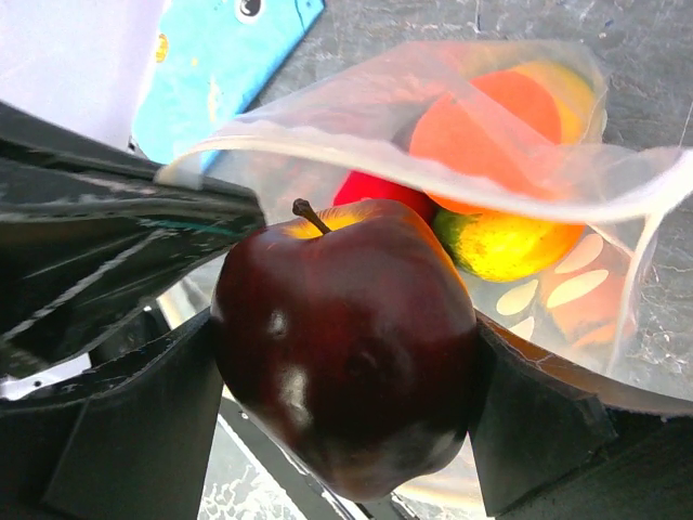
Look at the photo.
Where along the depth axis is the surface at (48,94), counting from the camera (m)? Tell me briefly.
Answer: 0.54 meters, roughly.
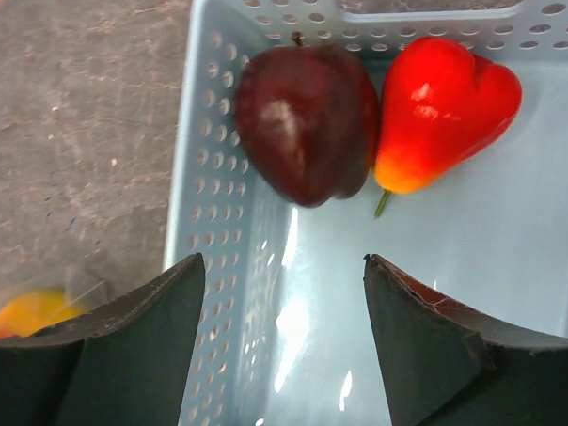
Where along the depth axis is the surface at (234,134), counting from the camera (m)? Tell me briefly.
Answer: 0.21 meters, roughly.
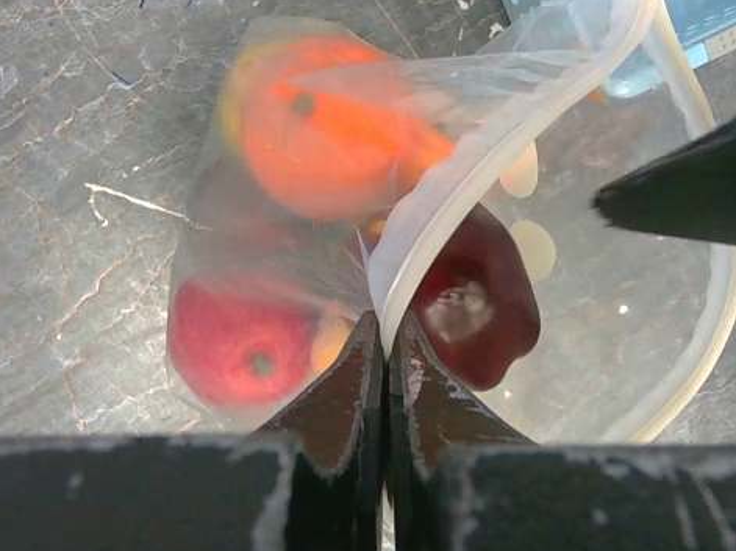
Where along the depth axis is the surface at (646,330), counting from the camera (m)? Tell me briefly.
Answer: 0.41 meters, roughly.
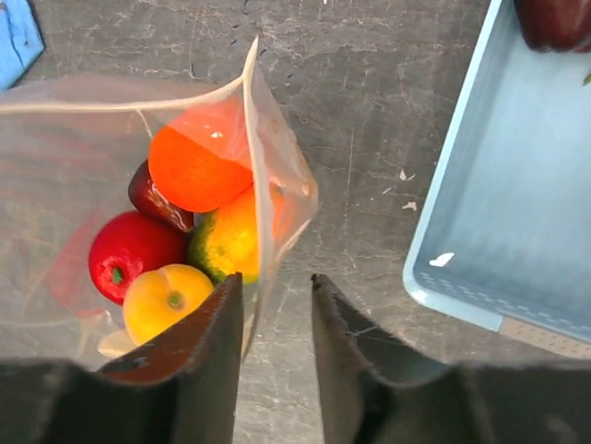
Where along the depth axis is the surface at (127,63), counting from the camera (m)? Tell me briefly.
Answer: 0.39 meters, roughly.
